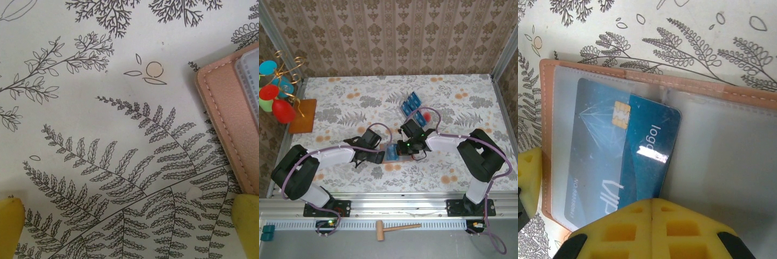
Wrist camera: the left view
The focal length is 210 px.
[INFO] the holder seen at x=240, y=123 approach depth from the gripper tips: 1 cm
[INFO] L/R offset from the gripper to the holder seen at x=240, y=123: Right 5 cm
